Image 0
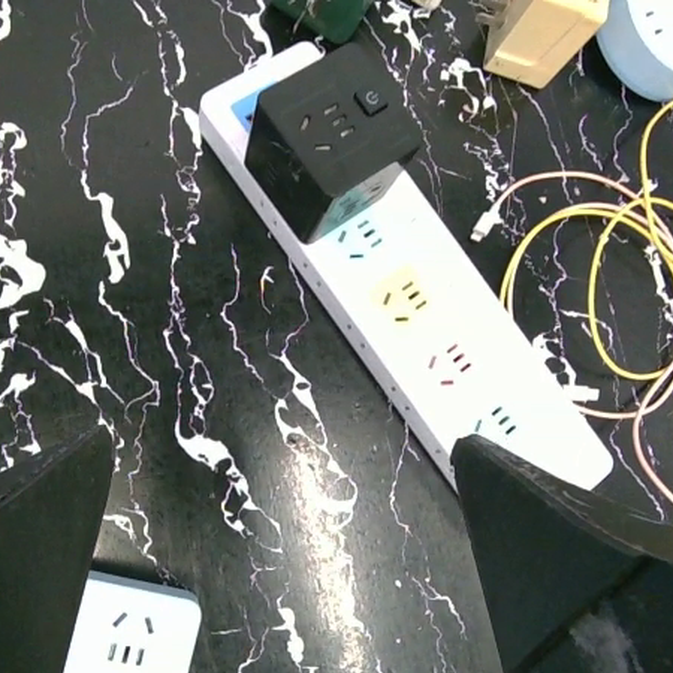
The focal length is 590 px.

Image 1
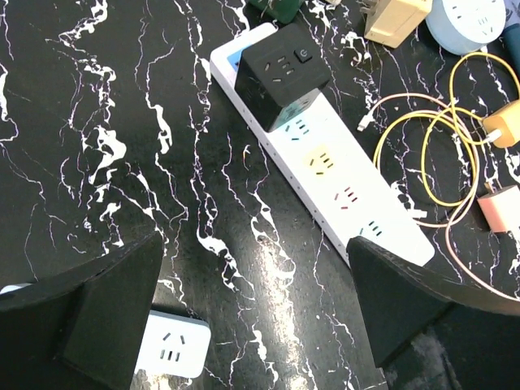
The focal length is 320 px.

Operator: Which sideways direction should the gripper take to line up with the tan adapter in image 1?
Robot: right
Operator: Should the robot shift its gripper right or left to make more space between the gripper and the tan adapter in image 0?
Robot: left
